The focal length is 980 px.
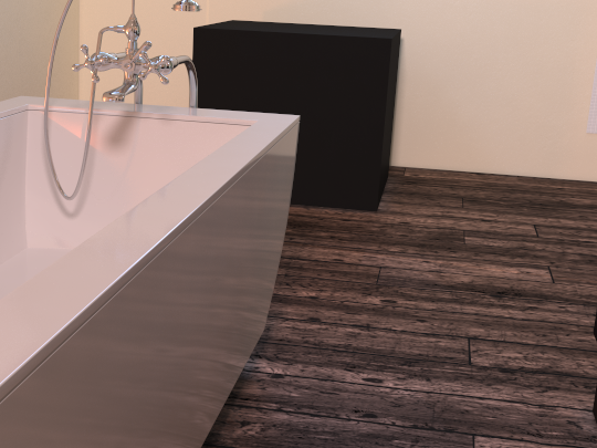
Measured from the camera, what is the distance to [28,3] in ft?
15.7

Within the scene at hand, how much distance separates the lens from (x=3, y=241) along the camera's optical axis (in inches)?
96.2

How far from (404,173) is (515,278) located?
1.81 metres

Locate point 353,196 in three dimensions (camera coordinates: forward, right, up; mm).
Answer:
(4371, 243, 124)

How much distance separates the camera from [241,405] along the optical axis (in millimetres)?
2397

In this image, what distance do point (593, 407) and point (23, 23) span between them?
3416 mm

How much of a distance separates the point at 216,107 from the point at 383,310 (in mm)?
1600

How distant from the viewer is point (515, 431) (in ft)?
7.71

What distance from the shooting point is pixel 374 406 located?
7.99ft

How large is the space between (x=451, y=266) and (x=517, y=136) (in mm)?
1884

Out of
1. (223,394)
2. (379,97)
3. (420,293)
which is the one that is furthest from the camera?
(379,97)

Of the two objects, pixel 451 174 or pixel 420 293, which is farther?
pixel 451 174

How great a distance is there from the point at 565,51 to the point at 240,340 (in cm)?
350

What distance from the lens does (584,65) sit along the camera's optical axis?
514cm

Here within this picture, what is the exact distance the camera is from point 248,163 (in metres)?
1.95

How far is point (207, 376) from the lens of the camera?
187 centimetres

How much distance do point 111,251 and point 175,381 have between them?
35 centimetres

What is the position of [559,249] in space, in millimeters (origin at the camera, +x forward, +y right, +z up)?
(3927, 1034, -99)

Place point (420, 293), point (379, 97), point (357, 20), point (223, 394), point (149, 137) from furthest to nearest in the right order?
point (357, 20)
point (379, 97)
point (420, 293)
point (149, 137)
point (223, 394)

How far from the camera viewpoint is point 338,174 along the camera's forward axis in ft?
14.3

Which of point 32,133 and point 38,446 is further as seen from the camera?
point 32,133

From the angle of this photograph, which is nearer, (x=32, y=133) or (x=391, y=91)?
(x=32, y=133)

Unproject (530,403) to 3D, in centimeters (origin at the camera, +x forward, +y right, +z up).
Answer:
(251, 58, -45)
